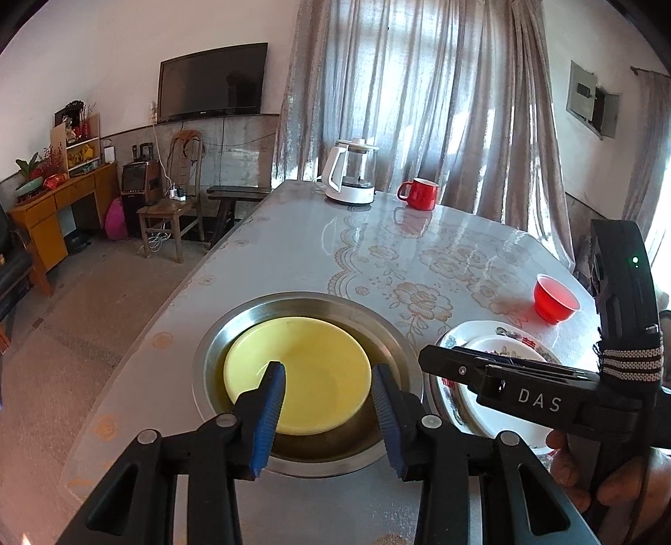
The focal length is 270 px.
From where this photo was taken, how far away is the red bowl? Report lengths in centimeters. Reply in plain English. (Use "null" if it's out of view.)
It's roughly 34.9 cm from the lens.
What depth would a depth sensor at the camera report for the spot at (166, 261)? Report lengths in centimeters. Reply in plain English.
175.8 cm from the camera.
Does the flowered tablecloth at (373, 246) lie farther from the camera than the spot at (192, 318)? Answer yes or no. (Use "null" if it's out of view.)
Yes.
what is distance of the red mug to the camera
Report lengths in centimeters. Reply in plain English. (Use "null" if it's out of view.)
Approximately 75.3 cm.
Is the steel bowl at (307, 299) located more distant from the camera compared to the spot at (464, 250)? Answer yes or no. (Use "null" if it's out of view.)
No.
